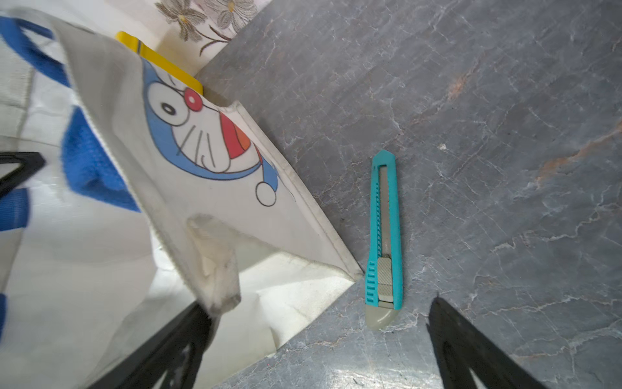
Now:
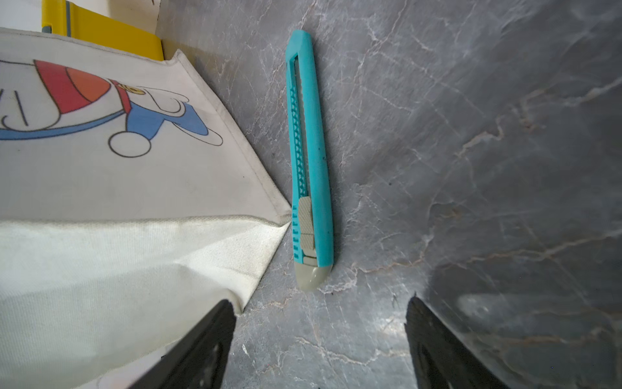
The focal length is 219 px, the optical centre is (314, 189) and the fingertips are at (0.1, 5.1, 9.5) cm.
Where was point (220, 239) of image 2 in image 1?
[300, 281]
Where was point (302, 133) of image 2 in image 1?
[382, 214]
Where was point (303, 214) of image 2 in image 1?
[382, 269]
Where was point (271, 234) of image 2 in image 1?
[338, 285]
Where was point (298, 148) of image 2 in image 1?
[378, 223]
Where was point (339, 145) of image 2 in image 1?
[409, 227]
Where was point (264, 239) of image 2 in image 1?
[330, 288]
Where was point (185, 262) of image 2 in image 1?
[262, 293]
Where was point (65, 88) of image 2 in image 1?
[232, 135]
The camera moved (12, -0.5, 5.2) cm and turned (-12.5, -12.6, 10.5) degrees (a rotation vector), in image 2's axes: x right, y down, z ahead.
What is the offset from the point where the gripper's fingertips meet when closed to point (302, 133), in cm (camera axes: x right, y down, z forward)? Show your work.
Match in image 1: (382, 214)
Lens distortion: small
Corrected for the turn = (382, 214) rotated by (12.5, 12.6, -10.5) degrees = (439, 147)
Shift in x = 439 - 302 = 137 px
Pixels from centre = 439 - 314 = 125 px
Depth = (focal length × move right - pixels from centre × move ahead) / shift = (219 × 12 - 125 × 5.2) / 137 = (2628 - 650) / 137 = 1978 / 137 = 14.4 cm
Right of the camera ≈ -0.8 cm
Down from the camera ≈ -3.4 cm
Offset = (right, down, depth) - fingertips = (-0.8, -3.4, 14.4) - (0.1, 5.1, 9.5) = (-0.9, -8.5, 4.9) cm
Between the fingers? no
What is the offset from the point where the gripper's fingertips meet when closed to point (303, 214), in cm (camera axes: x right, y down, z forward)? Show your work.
Match in image 1: (382, 269)
Lens distortion: small
Corrected for the turn = (382, 269) rotated by (12.5, 12.6, -10.5) degrees = (445, 205)
Shift in x = 445 - 303 = 142 px
Pixels from centre = 445 - 314 = 131 px
Depth = (focal length × move right - pixels from centre × move ahead) / shift = (219 × 12 - 131 × 5.2) / 142 = (2628 - 681.2) / 142 = 1946.8 / 142 = 13.7 cm
Right of the camera = (x - centre x) × depth / focal length = (303 - 314) × 13.7 / 219 = -0.7 cm
Down from the camera = (y - centre y) × depth / focal length = (214 - 189) × 13.7 / 219 = 1.6 cm
Offset = (right, down, depth) - fingertips = (-0.7, 1.6, 13.7) - (0.1, 5.1, 9.5) = (-0.8, -3.5, 4.2) cm
Between the fingers? no
